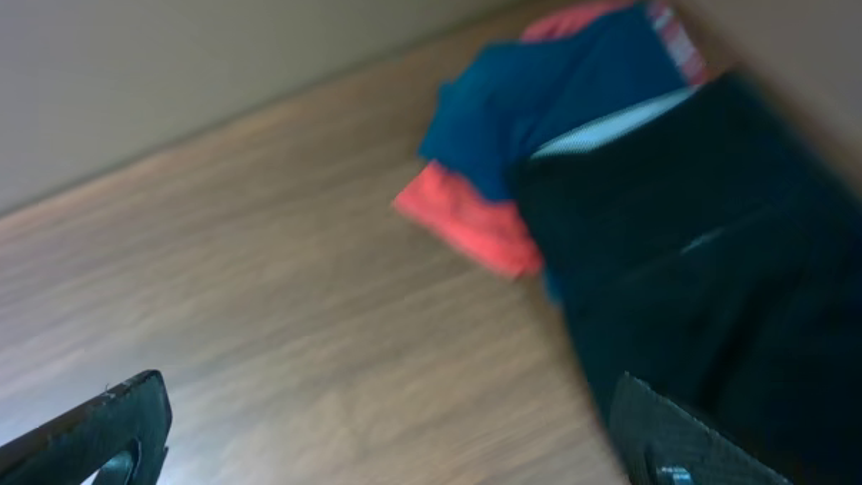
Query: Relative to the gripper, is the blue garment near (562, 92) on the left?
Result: No
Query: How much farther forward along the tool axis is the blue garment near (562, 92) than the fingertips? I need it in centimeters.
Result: 31.6
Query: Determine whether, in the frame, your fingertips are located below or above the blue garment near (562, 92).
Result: Below
